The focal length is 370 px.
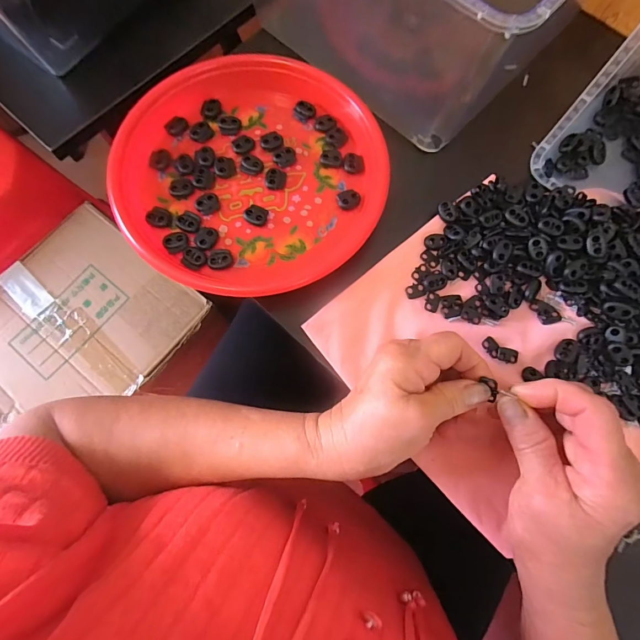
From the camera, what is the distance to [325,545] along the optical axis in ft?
0.839

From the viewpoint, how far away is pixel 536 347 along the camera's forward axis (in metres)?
0.310

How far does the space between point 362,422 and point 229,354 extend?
0.333 meters

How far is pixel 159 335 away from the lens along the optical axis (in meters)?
0.567

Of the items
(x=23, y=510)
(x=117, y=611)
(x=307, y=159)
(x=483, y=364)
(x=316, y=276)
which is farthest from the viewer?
(x=307, y=159)

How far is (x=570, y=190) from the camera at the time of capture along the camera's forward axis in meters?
0.328

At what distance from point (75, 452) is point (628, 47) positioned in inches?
18.72

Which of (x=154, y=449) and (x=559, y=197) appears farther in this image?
(x=559, y=197)

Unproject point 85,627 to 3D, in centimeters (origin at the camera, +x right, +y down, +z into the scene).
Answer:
(-9.9, 13.0, 15.6)

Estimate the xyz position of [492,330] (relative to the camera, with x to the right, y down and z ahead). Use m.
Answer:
(0.148, 0.009, 0.314)

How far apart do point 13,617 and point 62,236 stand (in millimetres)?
596

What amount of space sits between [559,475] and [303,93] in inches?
14.86

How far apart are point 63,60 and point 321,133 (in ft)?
0.891

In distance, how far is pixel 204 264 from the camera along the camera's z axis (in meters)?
0.321

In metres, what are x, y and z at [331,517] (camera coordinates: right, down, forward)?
(0.010, 0.163, 0.303)

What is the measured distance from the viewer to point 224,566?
202 millimetres

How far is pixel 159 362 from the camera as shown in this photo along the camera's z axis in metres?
0.560

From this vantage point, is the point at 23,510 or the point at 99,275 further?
the point at 99,275

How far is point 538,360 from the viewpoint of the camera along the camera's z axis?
30.8cm

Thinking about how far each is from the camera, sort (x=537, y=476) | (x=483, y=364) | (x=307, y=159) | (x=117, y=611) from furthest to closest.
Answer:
1. (x=307, y=159)
2. (x=483, y=364)
3. (x=537, y=476)
4. (x=117, y=611)

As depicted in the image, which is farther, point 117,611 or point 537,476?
point 537,476

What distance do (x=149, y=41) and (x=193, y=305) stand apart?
1.110 ft

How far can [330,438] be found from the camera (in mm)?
241
